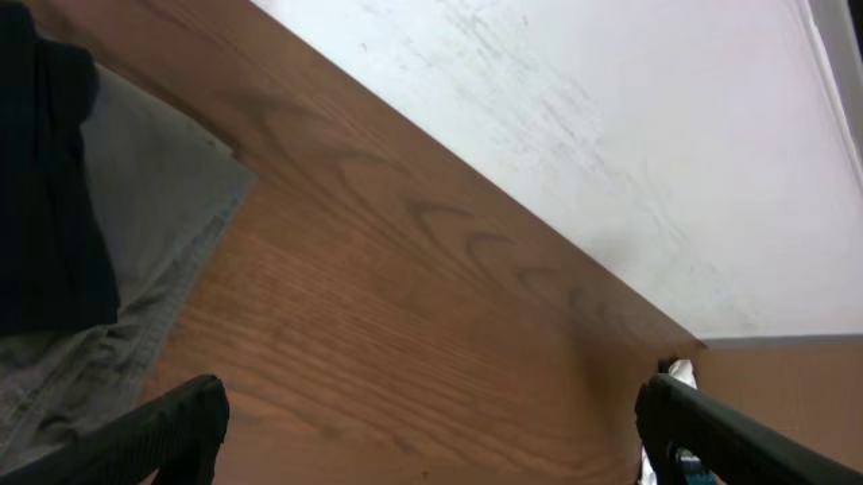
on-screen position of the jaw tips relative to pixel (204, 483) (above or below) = Above.
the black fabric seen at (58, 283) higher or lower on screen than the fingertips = Higher.
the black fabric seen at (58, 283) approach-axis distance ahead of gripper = 12.4 cm.
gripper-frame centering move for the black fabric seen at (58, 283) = Left 19.7 cm and down 4.7 cm.
